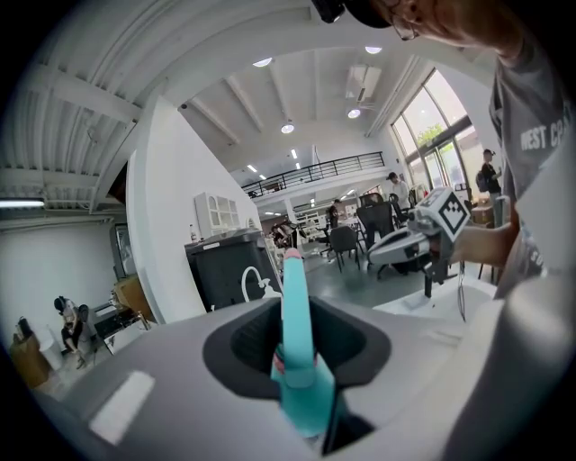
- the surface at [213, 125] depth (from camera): 472.6 centimeters
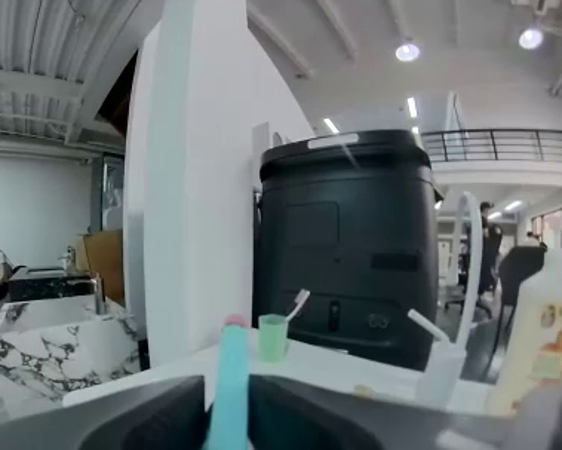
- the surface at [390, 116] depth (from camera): 680.4 centimeters
